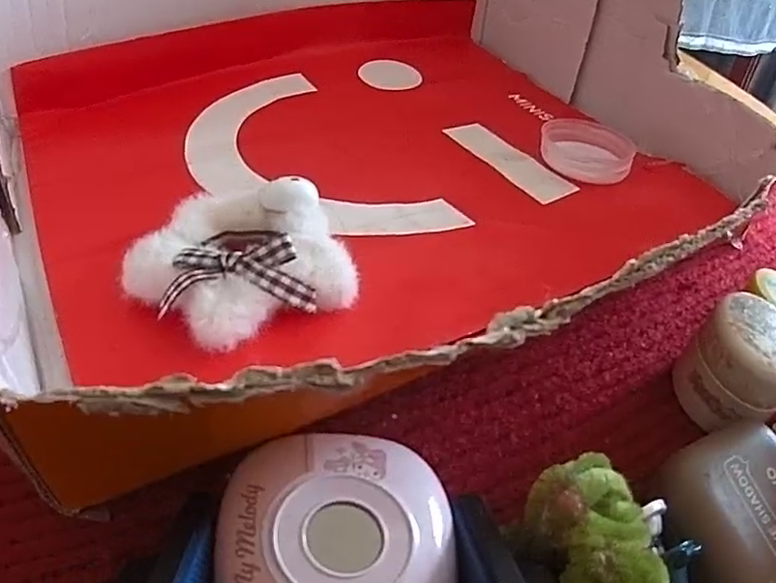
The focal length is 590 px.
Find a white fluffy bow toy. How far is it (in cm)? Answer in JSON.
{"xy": [245, 258], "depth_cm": 14.4}
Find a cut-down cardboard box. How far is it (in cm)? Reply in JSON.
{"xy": [153, 39], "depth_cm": 23.3}
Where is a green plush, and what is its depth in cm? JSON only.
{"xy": [583, 524], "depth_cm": 9.8}
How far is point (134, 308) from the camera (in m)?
0.154
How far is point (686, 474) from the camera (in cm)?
11.9
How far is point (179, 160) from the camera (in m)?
0.211
